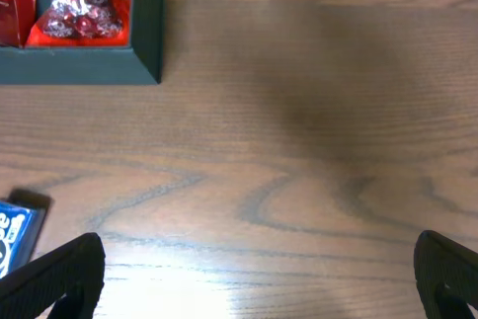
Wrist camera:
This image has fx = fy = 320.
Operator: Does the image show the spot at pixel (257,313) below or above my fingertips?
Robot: In the image, the spot at pixel (257,313) is below the fingertips.
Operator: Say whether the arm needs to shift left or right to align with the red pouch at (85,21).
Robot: Left for the red pouch at (85,21).
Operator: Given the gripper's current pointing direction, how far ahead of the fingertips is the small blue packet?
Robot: Estimated 12.4 cm.
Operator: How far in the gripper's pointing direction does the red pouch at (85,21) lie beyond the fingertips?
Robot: Estimated 22.1 cm.
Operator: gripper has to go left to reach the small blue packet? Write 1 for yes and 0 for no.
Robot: 1
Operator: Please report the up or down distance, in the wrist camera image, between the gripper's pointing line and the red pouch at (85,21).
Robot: It's 5.0 cm up.
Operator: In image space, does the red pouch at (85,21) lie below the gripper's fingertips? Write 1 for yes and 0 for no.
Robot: 0.
